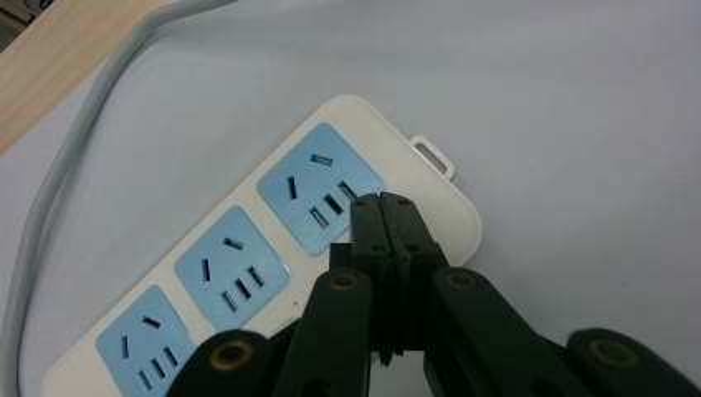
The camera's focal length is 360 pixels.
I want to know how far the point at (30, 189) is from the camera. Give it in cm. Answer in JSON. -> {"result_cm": 19.6}
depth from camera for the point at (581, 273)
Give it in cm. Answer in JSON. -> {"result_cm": 12.3}
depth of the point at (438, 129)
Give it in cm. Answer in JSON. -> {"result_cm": 14.4}
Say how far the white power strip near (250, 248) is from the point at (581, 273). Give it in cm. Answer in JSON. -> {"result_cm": 11.4}
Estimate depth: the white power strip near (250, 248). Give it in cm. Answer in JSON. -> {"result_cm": 12.2}
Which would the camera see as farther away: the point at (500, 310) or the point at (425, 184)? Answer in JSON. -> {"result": "point at (425, 184)"}
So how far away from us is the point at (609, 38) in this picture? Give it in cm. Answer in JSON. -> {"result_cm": 13.4}
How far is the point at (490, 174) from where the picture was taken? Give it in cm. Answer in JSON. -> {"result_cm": 13.6}
